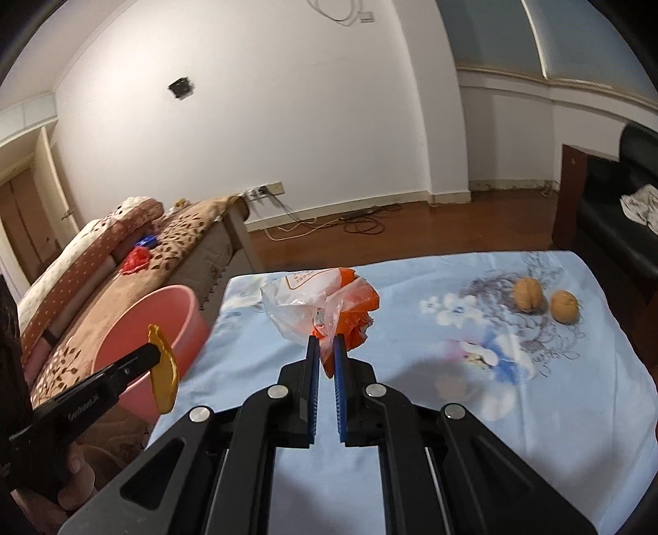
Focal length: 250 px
Is the spot at <217, 91> nearer the camera than the spot at <168, 235> is?
Options: No | Yes
No
Depth to the spot at <402, 215>, please.
Options: 223 cm | 151 cm | 102 cm | 330 cm
151 cm
How far away does the spot at <327, 205> sit from the point where this was shot?
Options: 170 cm | 276 cm
170 cm
How far does the camera sit from the spot at <122, 198>?
Options: 168 cm | 351 cm | 243 cm | 508 cm
168 cm
